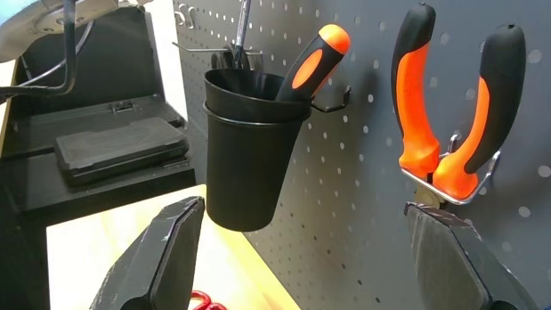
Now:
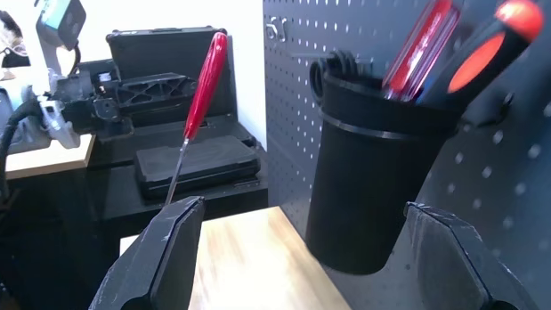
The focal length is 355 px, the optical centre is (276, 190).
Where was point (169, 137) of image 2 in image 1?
[91, 121]
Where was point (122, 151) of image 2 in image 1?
[40, 139]
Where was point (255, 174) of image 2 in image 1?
[184, 154]
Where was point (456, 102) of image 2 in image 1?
[299, 97]
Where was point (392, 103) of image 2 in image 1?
[253, 100]
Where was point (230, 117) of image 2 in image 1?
[157, 97]
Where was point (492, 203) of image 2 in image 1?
[347, 169]
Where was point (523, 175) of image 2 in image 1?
[362, 146]
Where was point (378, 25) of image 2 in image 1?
[263, 22]
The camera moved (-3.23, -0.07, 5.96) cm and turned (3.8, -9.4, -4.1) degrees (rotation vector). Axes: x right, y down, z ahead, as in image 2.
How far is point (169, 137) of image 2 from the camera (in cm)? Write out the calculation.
In image 1: (91, 121)
Lens distortion: small
Corrected for the turn = (91, 121) rotated by (-3.8, 9.4, 4.1) degrees = (165, 139)
Shift in x = 165 - 169 = -4 px, too small to triangulate
Estimated depth: about 131.1 cm
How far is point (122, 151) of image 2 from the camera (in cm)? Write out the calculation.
In image 1: (40, 139)
Lens distortion: small
Corrected for the turn = (40, 139) rotated by (-3.8, 9.4, 4.1) degrees = (121, 153)
Shift in y = 153 - 151 = 2 px, too small to triangulate
Estimated depth: about 119.0 cm
